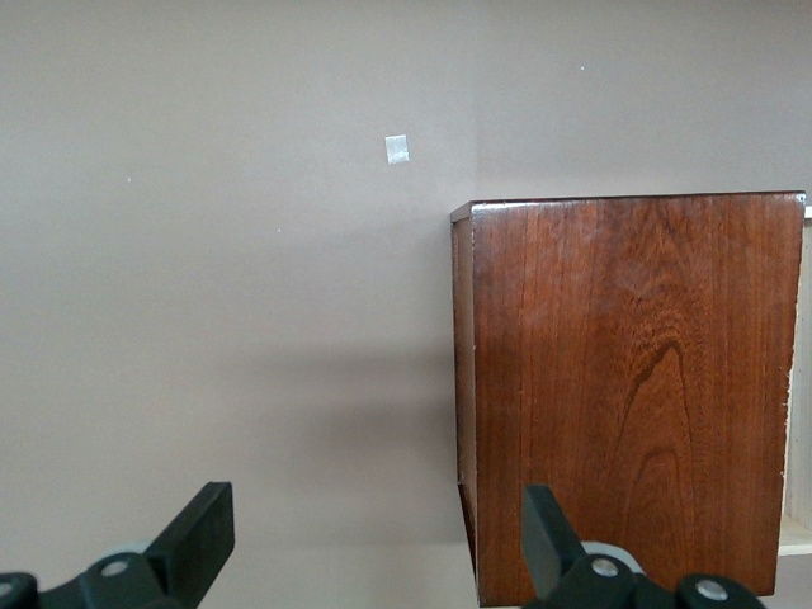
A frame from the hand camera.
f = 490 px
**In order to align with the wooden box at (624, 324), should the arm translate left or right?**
Right.

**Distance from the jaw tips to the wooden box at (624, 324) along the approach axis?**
8.8 in.

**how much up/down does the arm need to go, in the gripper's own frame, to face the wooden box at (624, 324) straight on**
1.2 in up.

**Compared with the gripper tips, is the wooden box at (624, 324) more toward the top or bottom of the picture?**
Top.

